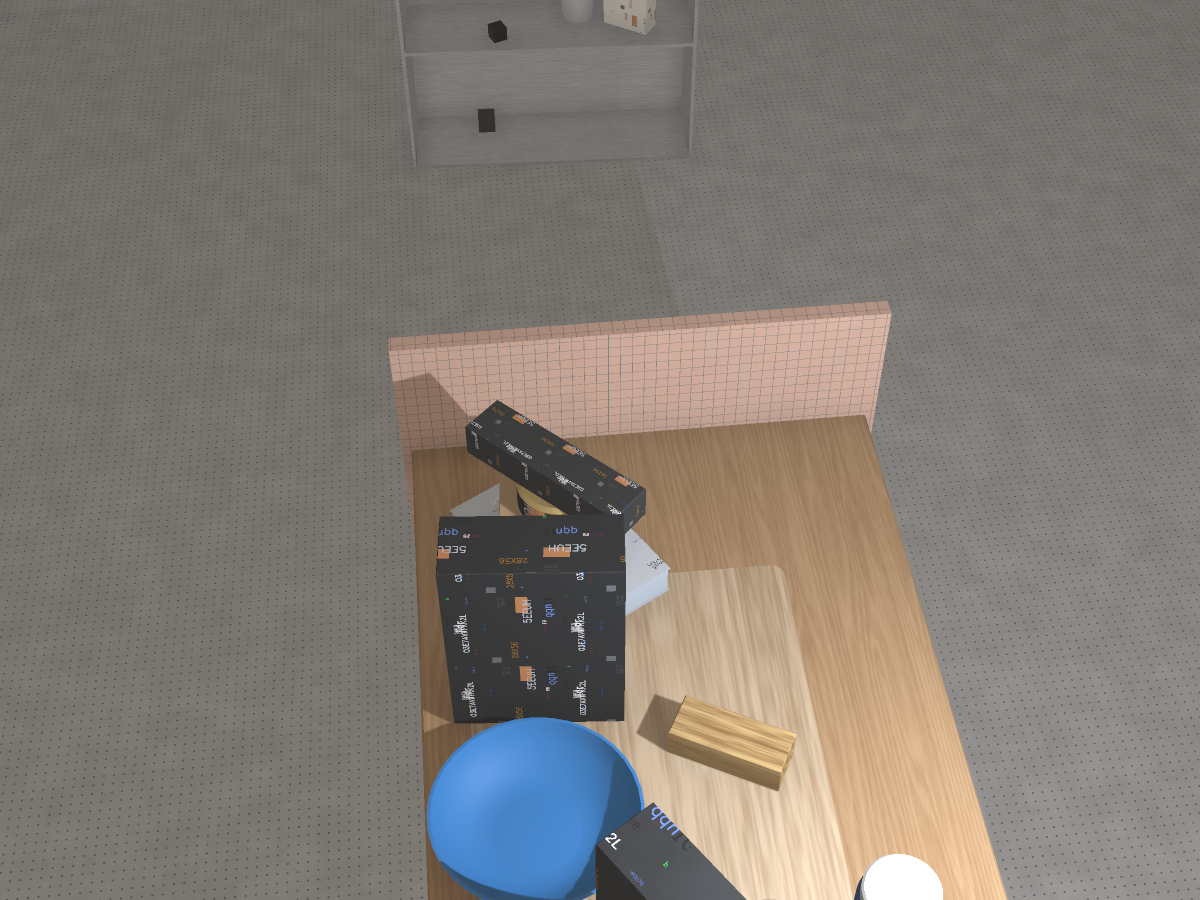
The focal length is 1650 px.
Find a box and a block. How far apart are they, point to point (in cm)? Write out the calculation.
Box: pixel (552, 466), depth ≈ 156.9 cm
Block: pixel (731, 743), depth ≈ 150.7 cm
Gap across the image ≈ 30.2 cm
Depth gap = 156.9 - 150.7 = 6.2 cm
Straight-line distance = sqrt(gap across the image^2 + depth gap^2) = sqrt(30.2^2 + 6.2^2) = 30.8 cm
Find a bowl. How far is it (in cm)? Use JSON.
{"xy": [530, 809], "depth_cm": 149.7}
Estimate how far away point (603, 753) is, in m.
1.502
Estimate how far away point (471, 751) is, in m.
1.502
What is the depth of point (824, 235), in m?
3.183
